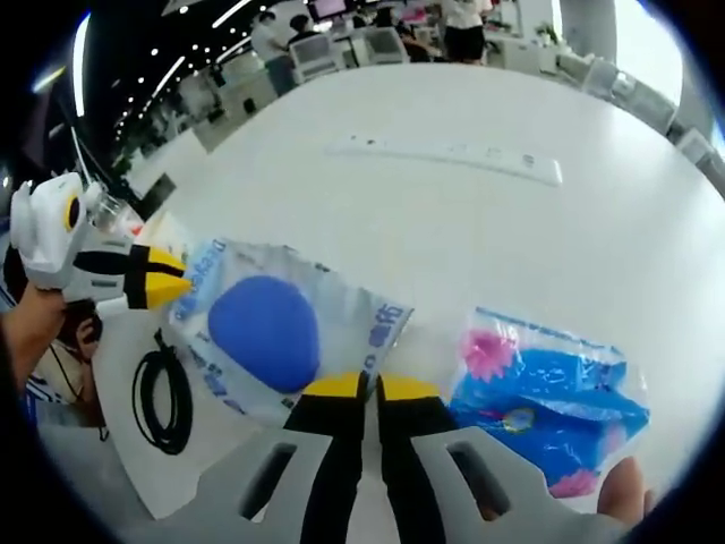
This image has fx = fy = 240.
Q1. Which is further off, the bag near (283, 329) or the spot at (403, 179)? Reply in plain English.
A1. When the bag near (283, 329) and the spot at (403, 179) are compared by camera distance, the farther is the spot at (403, 179).

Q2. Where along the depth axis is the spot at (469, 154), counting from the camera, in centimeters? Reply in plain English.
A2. The depth of the spot at (469, 154) is 23.0 cm.

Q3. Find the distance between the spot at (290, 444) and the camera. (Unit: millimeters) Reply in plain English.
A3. Seen from the camera, the spot at (290, 444) lies at a depth of 52 mm.

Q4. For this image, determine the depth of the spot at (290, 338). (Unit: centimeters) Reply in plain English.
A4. The depth of the spot at (290, 338) is 14.9 cm.

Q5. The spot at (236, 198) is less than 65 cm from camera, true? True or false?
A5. True.

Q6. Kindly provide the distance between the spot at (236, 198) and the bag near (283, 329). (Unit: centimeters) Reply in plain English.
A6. From the spot at (236, 198) to the bag near (283, 329) it is 23.8 cm.

